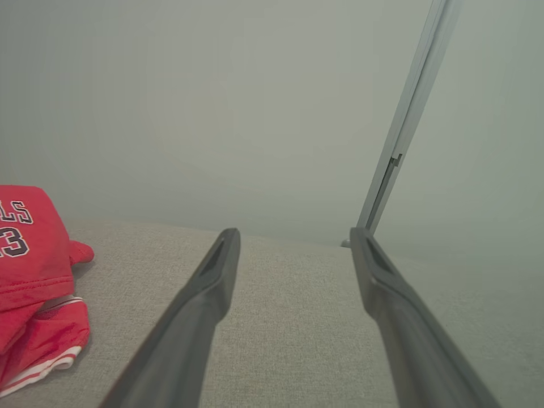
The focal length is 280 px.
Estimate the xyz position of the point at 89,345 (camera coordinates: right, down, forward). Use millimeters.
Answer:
(-153, 119, 241)

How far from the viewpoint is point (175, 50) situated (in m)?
0.601

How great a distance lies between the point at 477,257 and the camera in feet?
2.732

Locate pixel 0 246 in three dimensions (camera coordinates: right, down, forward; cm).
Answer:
(-21.4, 3.3, 23.2)

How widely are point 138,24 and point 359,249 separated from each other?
2.226 feet

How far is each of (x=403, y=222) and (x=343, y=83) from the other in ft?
1.413

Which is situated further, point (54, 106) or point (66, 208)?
point (66, 208)

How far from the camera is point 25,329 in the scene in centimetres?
22.0

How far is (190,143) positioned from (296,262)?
416 millimetres

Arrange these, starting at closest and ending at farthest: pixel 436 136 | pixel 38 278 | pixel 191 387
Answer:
pixel 191 387 → pixel 38 278 → pixel 436 136

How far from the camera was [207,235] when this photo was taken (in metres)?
0.461

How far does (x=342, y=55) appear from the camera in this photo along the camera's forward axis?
1.991 feet

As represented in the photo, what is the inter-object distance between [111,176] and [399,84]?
0.715 metres

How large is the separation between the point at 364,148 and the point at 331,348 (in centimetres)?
53.8

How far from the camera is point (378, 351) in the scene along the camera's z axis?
0.269m

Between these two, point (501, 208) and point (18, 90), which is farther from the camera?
point (501, 208)

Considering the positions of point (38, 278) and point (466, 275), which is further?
point (466, 275)

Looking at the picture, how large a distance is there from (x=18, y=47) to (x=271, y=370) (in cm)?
76.7

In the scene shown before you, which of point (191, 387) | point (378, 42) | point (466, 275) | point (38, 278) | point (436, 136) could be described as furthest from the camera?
point (436, 136)

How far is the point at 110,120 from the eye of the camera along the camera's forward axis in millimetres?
653

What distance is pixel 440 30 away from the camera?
1.933 ft

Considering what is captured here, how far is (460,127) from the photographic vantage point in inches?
26.50

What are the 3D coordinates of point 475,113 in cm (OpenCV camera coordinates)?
(51.3, -23.2, 65.7)
